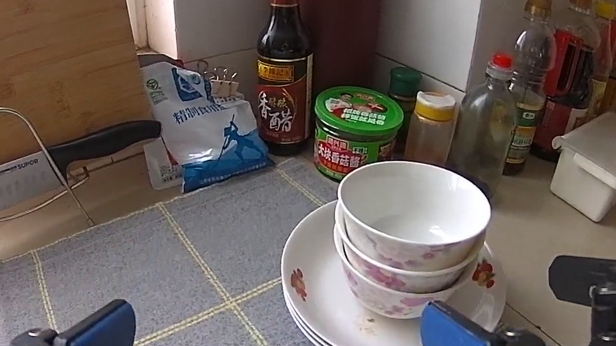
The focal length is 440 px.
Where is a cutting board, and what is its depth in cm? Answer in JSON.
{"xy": [25, 29], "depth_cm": 37.3}
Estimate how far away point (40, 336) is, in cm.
9.7
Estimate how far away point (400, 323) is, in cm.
32.8
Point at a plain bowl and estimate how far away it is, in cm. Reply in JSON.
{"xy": [409, 215], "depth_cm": 33.5}
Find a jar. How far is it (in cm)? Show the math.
Position in the image: (357, 122)
Edge pixels: (315, 132), (396, 134)
Size in pixels = √((396 - 315)² + (134 - 132)²) = 81 px
Real size ≈ 9.3 cm
Depth = focal length · real size / size in pixels = 440 · 9.3 / 81 = 50.5 cm
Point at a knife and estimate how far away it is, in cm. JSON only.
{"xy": [3, 185], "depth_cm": 38.4}
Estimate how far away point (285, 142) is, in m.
0.55
